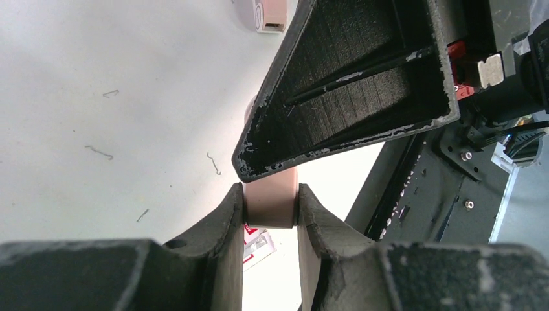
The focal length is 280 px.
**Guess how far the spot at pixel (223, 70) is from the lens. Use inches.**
10.3 inches, roughly.

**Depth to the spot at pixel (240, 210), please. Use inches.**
Maybe 4.3 inches.

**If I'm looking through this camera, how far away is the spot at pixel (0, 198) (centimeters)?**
It's roughly 19.8 centimeters from the lens.

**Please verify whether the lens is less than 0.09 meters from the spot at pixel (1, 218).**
No.

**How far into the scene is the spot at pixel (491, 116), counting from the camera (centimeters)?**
It's roughly 31.3 centimeters from the lens.

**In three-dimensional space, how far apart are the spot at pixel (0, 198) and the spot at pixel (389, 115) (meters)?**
Around 0.261 meters.

